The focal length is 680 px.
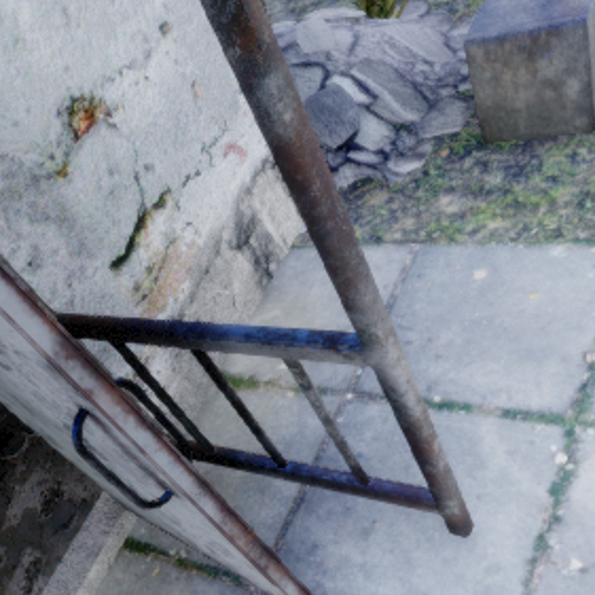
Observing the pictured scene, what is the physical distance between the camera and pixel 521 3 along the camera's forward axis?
12.4 feet

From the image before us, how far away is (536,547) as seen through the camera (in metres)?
2.33

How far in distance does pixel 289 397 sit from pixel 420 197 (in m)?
1.43

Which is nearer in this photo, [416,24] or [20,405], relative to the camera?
[20,405]

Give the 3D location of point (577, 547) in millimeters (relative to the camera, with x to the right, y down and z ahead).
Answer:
(966, 875, 2283)

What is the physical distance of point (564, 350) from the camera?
2.90 m

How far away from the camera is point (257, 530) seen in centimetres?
281

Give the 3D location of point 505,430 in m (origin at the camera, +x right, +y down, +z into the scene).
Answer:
(0.83, 0.56, 2.73)

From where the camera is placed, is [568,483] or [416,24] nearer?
[568,483]

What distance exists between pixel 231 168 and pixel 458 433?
1811 mm

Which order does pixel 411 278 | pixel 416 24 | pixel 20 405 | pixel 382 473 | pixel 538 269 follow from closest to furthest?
1. pixel 20 405
2. pixel 382 473
3. pixel 538 269
4. pixel 411 278
5. pixel 416 24

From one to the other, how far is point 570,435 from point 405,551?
77 cm

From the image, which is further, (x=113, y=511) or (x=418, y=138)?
(x=418, y=138)

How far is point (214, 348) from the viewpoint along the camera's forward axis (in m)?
2.14

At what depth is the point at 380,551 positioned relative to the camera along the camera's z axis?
8.30 feet

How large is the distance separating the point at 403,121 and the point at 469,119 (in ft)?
1.29

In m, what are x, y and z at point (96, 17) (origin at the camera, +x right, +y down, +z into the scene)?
(-0.82, -1.08, 2.94)

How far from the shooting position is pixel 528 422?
2.71 metres

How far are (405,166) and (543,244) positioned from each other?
3.75ft

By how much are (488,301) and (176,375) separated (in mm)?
1529

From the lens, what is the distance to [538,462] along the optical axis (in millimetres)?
2569

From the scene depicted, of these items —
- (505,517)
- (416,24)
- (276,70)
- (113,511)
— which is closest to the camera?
(276,70)

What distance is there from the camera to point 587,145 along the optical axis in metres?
3.77
